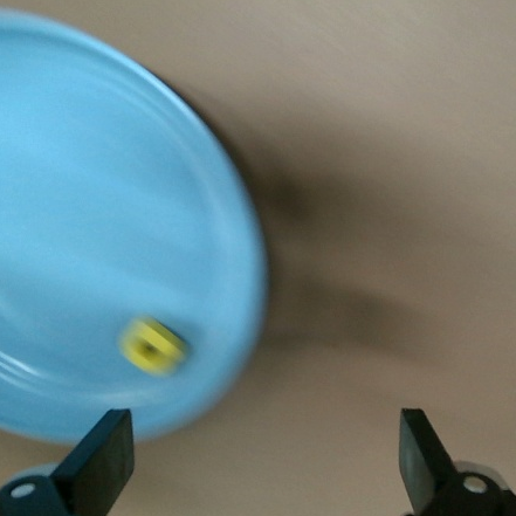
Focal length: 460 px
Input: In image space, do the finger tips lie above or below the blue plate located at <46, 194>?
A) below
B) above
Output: A)
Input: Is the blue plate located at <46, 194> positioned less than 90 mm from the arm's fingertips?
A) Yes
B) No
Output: B)
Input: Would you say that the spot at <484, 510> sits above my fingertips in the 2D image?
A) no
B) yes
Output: A)
